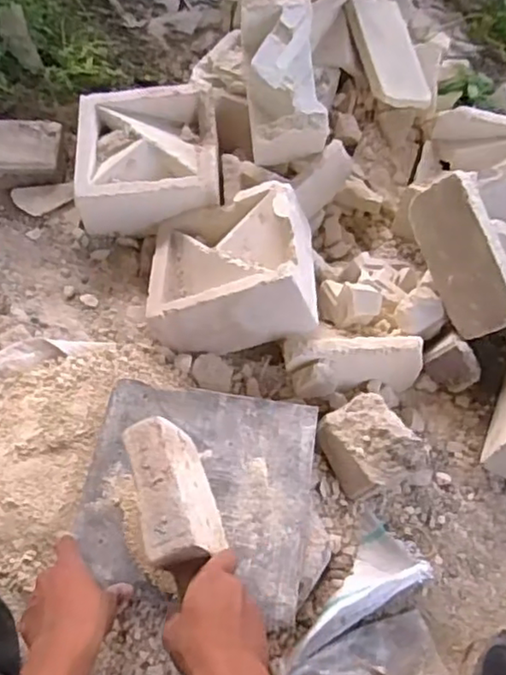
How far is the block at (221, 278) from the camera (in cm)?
86.7
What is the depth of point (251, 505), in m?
0.70
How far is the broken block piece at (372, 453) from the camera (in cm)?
74.9
